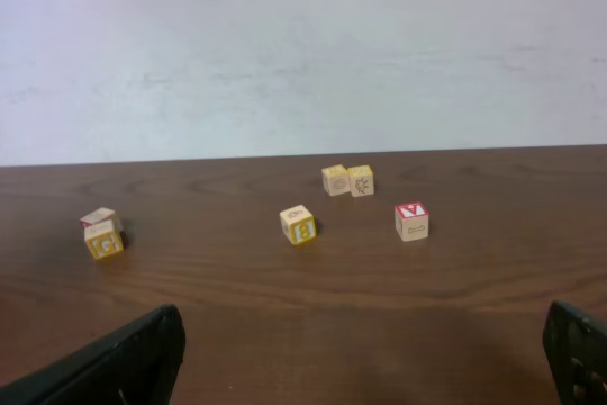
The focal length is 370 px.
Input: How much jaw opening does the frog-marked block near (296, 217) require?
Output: about 1.3 inches
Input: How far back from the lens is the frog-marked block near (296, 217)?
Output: about 15.6 inches
